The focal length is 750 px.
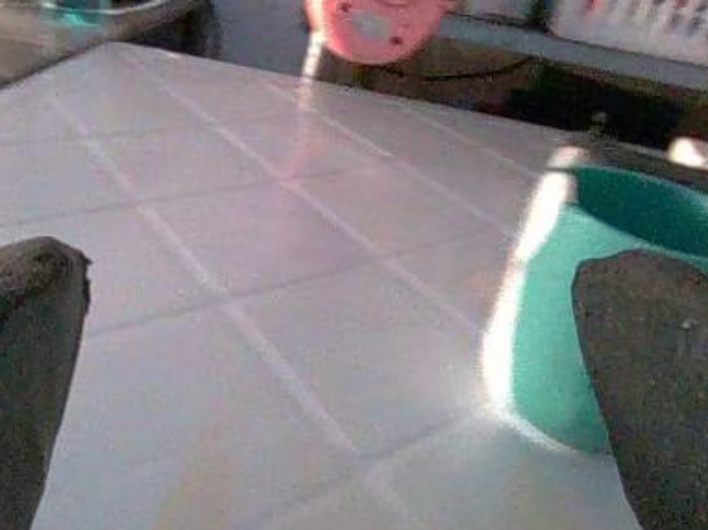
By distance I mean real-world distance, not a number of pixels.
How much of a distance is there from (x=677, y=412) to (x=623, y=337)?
13 millimetres

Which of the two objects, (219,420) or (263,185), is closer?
(219,420)

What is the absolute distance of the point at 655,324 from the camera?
0.087 meters

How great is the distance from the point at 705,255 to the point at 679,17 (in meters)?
0.463

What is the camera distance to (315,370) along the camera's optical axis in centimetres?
29.9

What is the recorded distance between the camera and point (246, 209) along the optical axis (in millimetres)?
423

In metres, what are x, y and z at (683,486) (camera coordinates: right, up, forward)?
(0.034, -0.023, 0.083)

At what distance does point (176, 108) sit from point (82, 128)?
0.099 m

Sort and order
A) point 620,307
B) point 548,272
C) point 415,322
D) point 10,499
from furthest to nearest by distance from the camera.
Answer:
point 415,322 > point 548,272 > point 620,307 > point 10,499

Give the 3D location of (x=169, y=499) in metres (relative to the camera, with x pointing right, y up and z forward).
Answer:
(-0.056, -0.071, 0.225)

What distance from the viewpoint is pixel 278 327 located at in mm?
320

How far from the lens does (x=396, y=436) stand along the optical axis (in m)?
0.276

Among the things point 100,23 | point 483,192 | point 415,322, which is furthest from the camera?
point 100,23

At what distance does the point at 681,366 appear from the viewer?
8.2 cm

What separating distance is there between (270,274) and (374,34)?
0.365 meters

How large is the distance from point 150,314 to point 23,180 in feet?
0.494

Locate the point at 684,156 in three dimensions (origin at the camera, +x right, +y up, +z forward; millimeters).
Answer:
(279, 94, 669)

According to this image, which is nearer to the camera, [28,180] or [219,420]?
[219,420]

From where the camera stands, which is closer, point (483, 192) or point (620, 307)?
point (620, 307)

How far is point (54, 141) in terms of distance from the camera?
1.492 ft

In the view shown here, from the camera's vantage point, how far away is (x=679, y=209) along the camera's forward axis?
301mm

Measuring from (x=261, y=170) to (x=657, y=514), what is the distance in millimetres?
414

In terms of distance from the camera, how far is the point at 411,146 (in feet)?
1.951
